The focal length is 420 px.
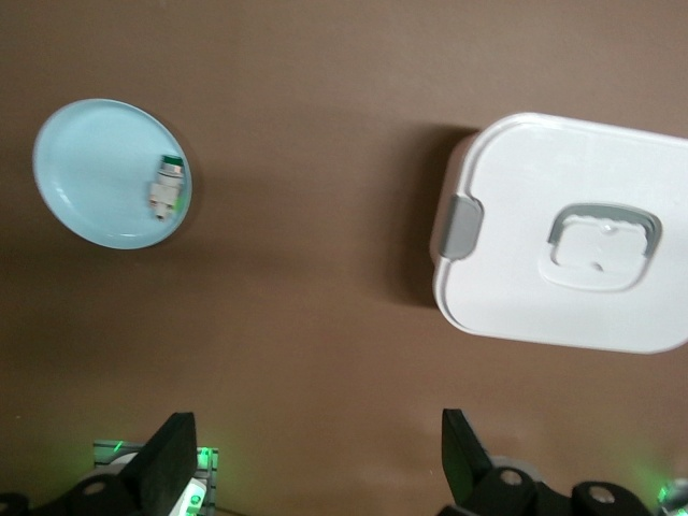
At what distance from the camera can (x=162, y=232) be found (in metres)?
0.546

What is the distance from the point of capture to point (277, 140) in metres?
0.529

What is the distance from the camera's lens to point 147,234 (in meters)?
0.553

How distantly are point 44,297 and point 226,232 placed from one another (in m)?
0.276

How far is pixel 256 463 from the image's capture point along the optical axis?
0.700m

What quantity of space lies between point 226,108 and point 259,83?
5.1cm

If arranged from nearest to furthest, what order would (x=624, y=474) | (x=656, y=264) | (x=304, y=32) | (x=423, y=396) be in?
(x=656, y=264) < (x=304, y=32) < (x=423, y=396) < (x=624, y=474)

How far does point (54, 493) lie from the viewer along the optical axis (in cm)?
69.5

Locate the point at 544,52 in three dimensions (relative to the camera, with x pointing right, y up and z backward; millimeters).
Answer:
(244, 261, -511)

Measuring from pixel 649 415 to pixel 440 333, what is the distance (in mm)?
421

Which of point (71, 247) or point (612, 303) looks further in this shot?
point (71, 247)

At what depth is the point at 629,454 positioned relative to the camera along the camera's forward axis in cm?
74.2

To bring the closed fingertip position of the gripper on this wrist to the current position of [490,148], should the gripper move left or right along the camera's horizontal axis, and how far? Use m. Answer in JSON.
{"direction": "right", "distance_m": 0.148}

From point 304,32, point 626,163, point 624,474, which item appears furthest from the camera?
point 624,474

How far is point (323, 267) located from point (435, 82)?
28.2 cm

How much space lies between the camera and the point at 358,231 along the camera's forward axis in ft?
1.887

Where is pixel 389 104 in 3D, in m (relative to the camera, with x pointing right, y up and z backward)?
(0.053, 0.198, -0.522)

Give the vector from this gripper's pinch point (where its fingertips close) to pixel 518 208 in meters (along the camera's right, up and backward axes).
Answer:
(0.183, 0.117, -0.254)

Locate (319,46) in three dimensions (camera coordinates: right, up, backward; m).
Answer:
(-0.033, 0.258, -0.495)

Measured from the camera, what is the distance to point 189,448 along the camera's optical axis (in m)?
0.144

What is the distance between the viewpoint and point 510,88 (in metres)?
0.523

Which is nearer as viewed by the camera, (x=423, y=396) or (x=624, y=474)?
(x=423, y=396)

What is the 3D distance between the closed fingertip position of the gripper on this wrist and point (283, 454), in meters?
0.600

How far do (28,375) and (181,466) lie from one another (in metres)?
0.649

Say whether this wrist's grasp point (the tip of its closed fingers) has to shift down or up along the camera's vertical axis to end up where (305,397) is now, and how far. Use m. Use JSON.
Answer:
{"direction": "down", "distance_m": 0.151}

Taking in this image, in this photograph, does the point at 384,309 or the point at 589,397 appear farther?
the point at 589,397

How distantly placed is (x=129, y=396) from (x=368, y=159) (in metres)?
0.509
